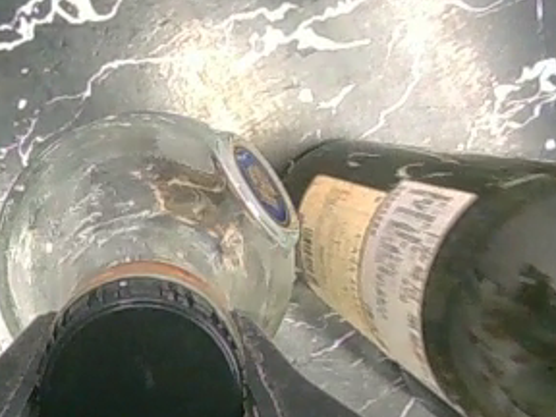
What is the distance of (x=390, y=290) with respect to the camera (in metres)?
0.220

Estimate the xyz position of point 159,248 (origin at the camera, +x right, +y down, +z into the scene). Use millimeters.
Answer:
(-25, 8, 160)

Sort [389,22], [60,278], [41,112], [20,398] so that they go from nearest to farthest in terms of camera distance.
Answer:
[20,398], [60,278], [41,112], [389,22]

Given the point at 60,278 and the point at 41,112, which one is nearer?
the point at 60,278

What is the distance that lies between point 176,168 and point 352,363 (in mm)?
237

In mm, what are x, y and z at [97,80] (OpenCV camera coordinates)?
(-84, -60, 345)

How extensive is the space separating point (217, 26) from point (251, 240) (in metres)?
0.193

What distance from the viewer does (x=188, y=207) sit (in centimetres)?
17.3

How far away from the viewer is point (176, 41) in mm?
351

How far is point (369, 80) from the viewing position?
37.5 centimetres

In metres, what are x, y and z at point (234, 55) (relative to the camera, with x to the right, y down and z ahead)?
(-0.021, -0.072, 0.359)

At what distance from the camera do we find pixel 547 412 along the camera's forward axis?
0.598 feet

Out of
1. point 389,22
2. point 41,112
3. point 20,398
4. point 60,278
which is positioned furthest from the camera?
point 389,22

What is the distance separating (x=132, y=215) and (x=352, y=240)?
104 mm

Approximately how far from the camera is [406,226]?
8.67 inches

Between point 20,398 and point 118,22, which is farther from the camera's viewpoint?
point 118,22

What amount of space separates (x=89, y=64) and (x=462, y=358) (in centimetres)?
22.5

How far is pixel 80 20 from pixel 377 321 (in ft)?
0.653

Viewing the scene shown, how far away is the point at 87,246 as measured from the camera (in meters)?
0.168

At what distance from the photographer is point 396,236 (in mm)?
224

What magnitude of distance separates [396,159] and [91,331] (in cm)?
18.9

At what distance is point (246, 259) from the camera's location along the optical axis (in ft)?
0.606
